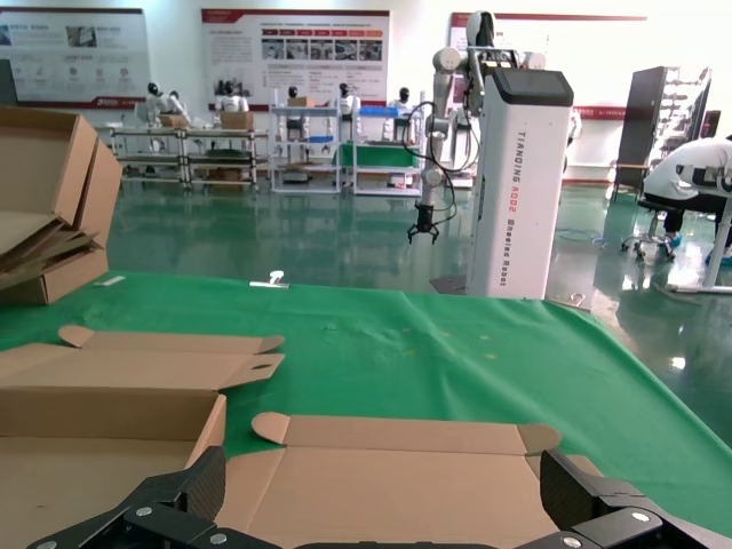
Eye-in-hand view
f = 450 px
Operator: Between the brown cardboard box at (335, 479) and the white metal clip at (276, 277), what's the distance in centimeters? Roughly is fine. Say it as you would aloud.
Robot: Fifty-five centimetres
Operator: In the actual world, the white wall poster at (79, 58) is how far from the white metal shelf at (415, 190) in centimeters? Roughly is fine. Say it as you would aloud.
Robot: Four hundred seventy-five centimetres
